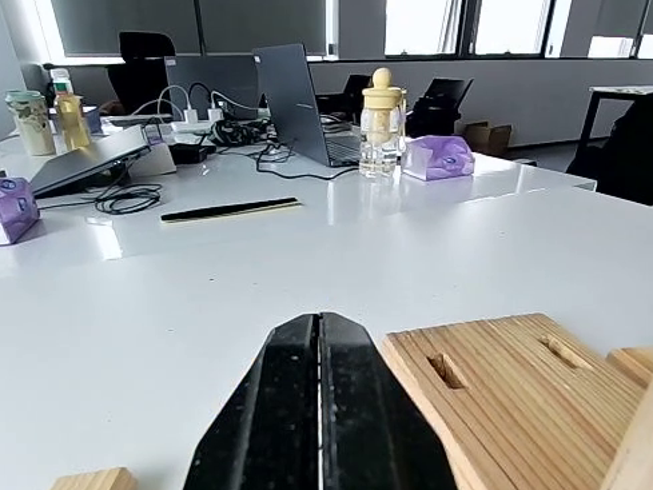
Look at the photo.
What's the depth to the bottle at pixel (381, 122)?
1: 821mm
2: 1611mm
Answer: 1
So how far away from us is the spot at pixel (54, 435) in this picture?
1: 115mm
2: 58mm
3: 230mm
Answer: 3
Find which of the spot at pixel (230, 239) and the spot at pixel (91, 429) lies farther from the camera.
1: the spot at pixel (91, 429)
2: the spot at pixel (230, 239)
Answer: 2
